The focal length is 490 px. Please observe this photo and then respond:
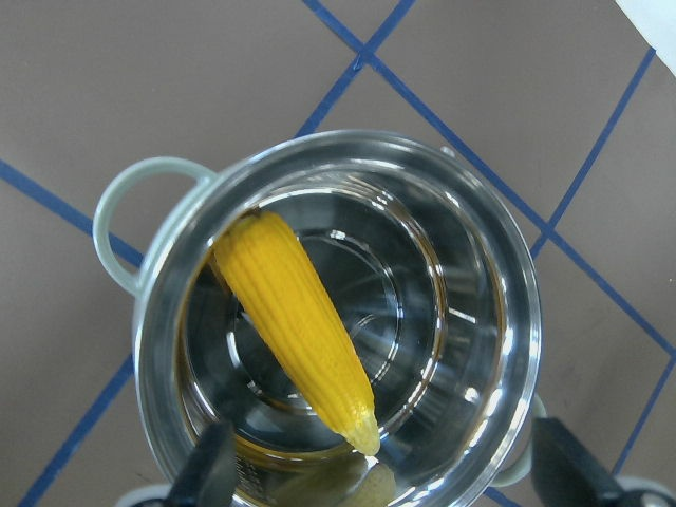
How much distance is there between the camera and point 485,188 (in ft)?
0.945

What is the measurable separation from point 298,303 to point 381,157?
0.100 m

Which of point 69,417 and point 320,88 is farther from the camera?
point 320,88

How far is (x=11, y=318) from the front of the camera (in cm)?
32.4

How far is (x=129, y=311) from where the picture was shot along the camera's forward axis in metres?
0.349

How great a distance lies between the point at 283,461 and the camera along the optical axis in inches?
13.15

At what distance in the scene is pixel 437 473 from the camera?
307mm

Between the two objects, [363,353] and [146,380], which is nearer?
[146,380]

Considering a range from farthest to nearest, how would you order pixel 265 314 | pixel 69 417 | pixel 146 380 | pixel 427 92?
pixel 427 92, pixel 69 417, pixel 265 314, pixel 146 380

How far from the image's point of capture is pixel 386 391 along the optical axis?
1.222 feet

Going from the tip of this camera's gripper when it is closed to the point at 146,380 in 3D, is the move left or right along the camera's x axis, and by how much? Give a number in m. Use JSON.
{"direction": "left", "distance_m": 0.107}

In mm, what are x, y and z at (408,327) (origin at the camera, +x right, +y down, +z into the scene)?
(50, 58, 374)

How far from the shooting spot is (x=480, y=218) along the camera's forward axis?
0.976ft

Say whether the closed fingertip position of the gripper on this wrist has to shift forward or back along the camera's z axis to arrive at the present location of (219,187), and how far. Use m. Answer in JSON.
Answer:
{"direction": "forward", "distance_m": 0.075}

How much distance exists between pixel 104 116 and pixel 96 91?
0.057ft

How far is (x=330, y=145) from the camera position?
10.08 inches

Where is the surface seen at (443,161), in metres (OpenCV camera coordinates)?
(0.057, -0.052, 0.278)

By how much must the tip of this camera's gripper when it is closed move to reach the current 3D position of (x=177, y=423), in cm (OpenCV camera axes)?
(-9.7, 2.9, 9.1)

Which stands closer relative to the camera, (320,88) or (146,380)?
(146,380)

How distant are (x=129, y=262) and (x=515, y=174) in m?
0.345

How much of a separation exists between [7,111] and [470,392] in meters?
0.357

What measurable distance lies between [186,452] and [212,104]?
0.241 m

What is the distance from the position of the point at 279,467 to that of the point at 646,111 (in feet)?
1.659

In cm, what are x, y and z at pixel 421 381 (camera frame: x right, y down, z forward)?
(5.8, 9.5, 35.9)

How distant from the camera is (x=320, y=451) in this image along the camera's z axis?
0.345m

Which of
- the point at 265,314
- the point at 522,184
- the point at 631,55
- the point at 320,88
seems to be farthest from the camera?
the point at 631,55

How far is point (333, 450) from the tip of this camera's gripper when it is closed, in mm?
204
